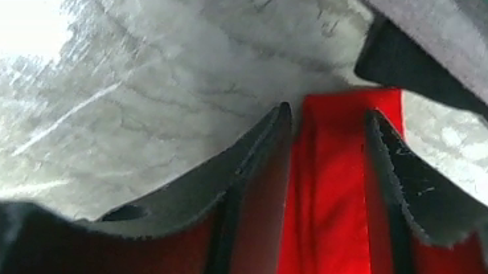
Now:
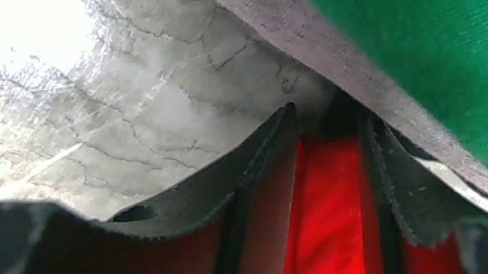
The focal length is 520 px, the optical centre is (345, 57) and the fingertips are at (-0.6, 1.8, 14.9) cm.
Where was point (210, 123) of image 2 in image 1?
[249, 66]
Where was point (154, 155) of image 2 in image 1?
[192, 98]
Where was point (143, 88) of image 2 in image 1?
[184, 26]
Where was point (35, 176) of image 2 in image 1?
[71, 116]
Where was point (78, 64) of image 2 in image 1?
out of view
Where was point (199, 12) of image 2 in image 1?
out of view
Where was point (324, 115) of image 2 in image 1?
[360, 61]
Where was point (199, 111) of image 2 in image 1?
[238, 53]
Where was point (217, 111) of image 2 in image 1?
[256, 54]
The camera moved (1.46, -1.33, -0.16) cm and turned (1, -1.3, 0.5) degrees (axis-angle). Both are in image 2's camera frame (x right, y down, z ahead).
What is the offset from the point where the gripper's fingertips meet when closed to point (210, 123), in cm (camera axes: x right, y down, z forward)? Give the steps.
Match in image 1: (249, 66)
Lens distortion: small
Corrected for the turn = (249, 66) rotated by (-1, 1.3, -0.5) degrees = (261, 76)
Disparity in x = 261 - 210 = 51 px
Pixels from centre = 261 - 345 = -84 px
Depth = (focal length * move right - pixels from centre * move ahead) / disparity = (520 * 1.46 - (-84) * (-0.16)) / 51 = (759.2 - 13.44) / 51 = 745.76 / 51 = 14.6 cm
Right of the camera = (x - centre x) * depth / focal length = (210 - 345) * 14.6 / 520 = -3.8 cm
Down from the camera = (y - centre y) * depth / focal length = (123 - 57) * 14.6 / 520 = 1.9 cm
Offset = (right, down, depth) - fingertips = (-3.8, 1.9, 14.6) - (-0.6, 1.8, 14.9) = (-3.2, 0.1, -0.3) cm
Is that point where the fingertips would close? maybe
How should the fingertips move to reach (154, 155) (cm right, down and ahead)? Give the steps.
Match in image 1: (192, 98)
Lens distortion: small
Corrected for the turn = (192, 98) rotated by (-1, 1.3, -0.5) degrees = (205, 108)
Disparity in x = 205 - 154 = 51 px
Pixels from centre = 205 - 345 = -140 px
Depth = (focal length * move right - pixels from centre * move ahead) / disparity = (520 * 1.46 - (-140) * (-0.16)) / 51 = (759.2 - 22.4) / 51 = 736.8 / 51 = 14.4 cm
Right of the camera = (x - centre x) * depth / focal length = (154 - 345) * 14.4 / 520 = -5.3 cm
Down from the camera = (y - centre y) * depth / focal length = (155 - 57) * 14.4 / 520 = 2.7 cm
Offset = (right, down, depth) - fingertips = (-5.3, 2.7, 14.4) - (-0.6, 1.8, 14.9) = (-4.7, 0.9, -0.5) cm
Is that point where the fingertips would close? maybe
